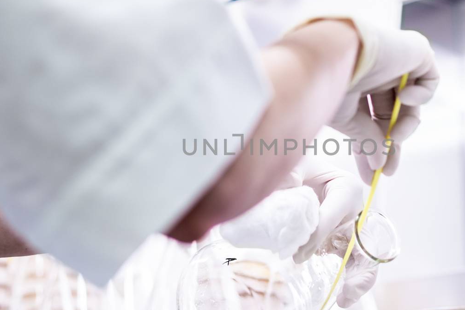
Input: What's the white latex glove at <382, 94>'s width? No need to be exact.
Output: Approximately 0.11 meters
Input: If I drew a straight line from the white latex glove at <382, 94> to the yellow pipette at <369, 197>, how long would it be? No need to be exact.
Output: Approximately 0.10 meters
